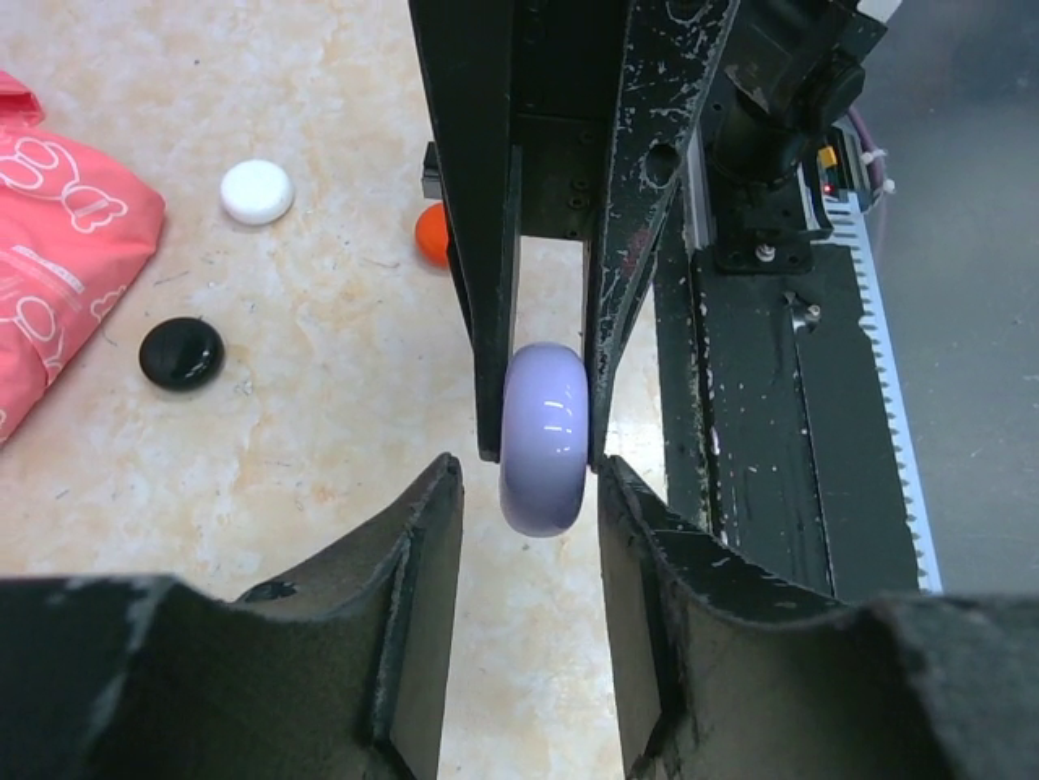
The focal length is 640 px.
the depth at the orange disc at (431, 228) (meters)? roughly 0.430 meters
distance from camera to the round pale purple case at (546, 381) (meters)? roughly 0.148 meters
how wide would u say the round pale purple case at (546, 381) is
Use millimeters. roughly 19 millimeters
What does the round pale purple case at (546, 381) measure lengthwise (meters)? roughly 0.047 meters
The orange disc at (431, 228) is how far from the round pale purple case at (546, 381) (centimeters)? roughly 30.9 centimeters
